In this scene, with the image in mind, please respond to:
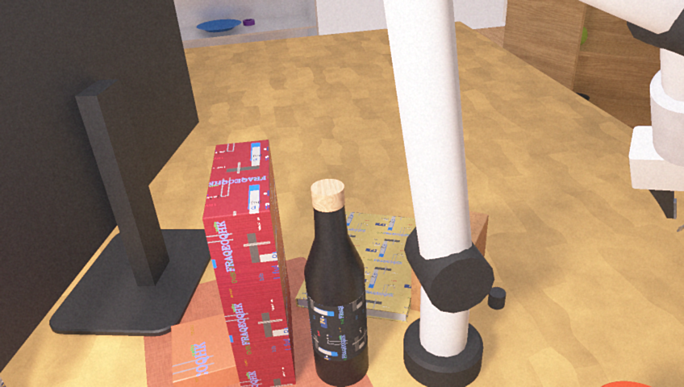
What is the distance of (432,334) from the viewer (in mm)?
547

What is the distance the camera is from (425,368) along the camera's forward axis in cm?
54.9

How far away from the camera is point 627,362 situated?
0.579m

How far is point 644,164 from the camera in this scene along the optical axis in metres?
0.505

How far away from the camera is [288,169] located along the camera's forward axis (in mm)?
1009

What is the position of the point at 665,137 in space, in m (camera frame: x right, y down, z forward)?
(0.280, -0.049, 0.462)

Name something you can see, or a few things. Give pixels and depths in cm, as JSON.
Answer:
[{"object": "box", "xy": [202, 354], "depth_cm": 58.6}, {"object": "cap", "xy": [497, 298], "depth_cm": 64.9}, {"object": "bottle", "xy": [335, 291], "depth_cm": 50.3}]

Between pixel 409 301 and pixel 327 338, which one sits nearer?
pixel 327 338

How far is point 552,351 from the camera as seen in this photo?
0.597 meters

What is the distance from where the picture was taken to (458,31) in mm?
1792

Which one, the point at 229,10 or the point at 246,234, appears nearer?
the point at 246,234

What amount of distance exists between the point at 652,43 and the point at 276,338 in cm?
42.2

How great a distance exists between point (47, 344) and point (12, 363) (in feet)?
0.129

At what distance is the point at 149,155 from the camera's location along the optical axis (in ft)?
2.499

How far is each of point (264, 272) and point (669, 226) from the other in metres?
0.625

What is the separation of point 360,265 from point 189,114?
1.721 feet

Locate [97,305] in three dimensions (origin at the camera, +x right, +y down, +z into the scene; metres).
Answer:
(-0.318, 0.146, 0.691)

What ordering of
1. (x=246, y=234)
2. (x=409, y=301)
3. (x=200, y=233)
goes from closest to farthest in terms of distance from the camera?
(x=246, y=234)
(x=409, y=301)
(x=200, y=233)
